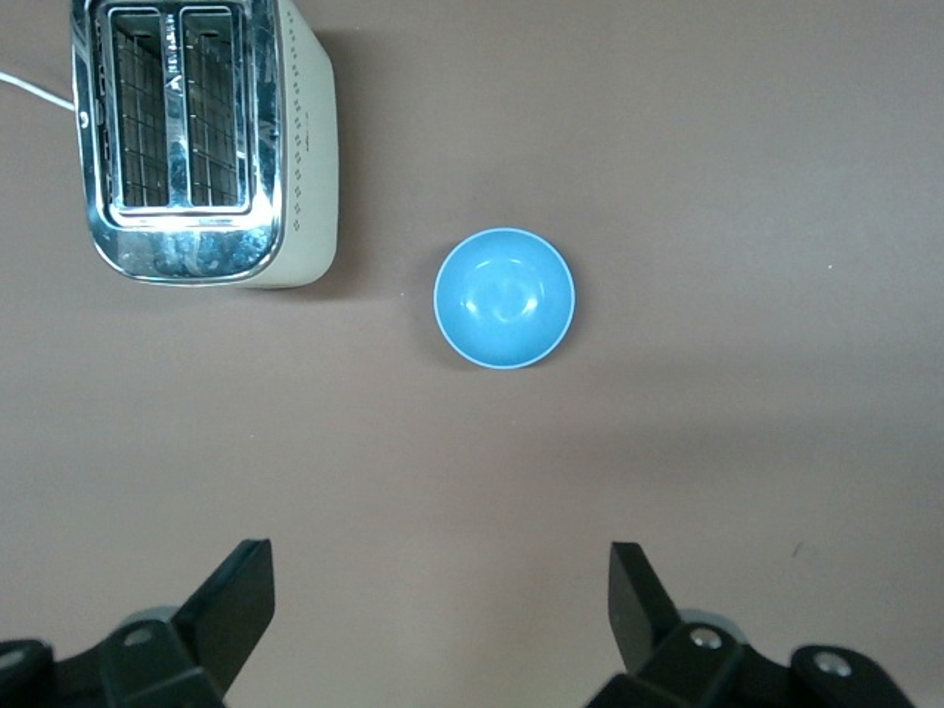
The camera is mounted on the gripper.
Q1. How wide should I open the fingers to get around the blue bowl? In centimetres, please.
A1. 13.6 cm

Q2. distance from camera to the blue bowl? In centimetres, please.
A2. 57.8 cm

